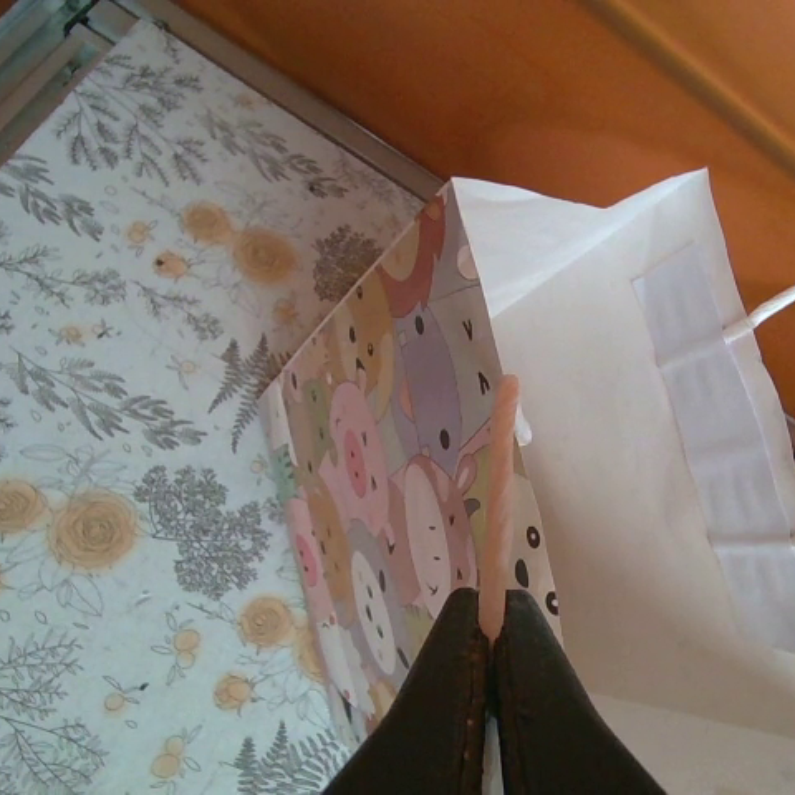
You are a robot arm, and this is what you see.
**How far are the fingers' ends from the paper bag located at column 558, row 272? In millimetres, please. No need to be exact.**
Approx. 160 millimetres

